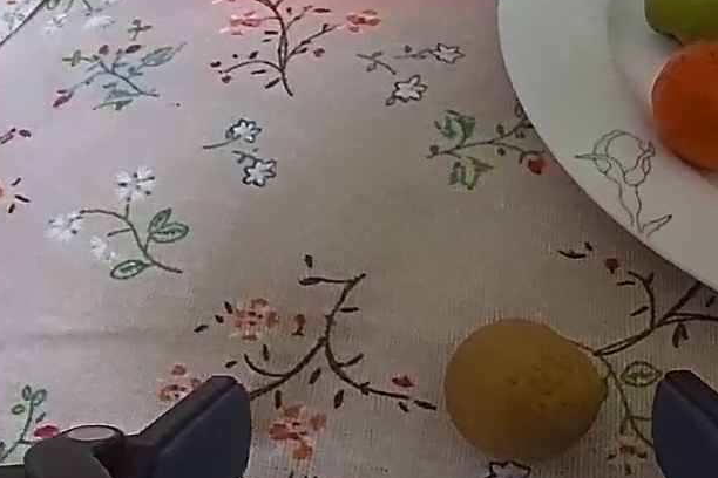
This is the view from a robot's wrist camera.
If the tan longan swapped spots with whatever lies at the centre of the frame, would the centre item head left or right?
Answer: Right
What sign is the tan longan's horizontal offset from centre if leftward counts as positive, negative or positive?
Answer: Negative
